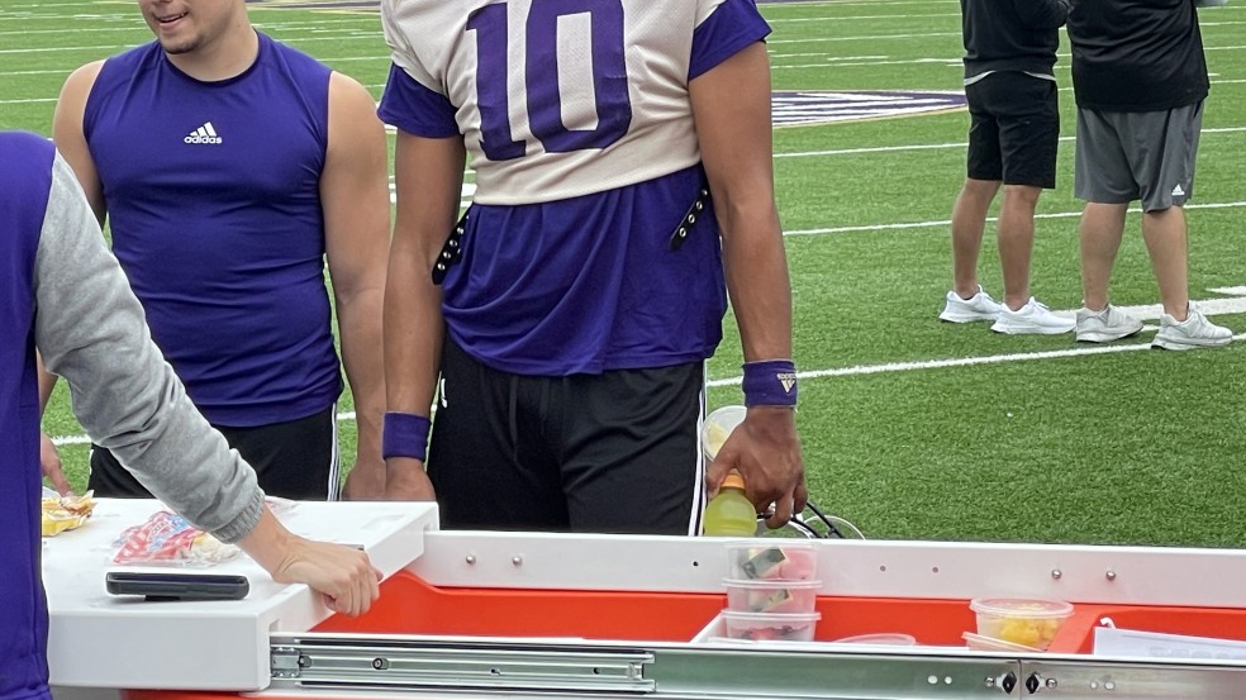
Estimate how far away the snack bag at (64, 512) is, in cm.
314.4
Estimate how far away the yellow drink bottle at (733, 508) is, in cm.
351.4
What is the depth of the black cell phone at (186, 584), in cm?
268.0
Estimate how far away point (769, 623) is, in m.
2.918
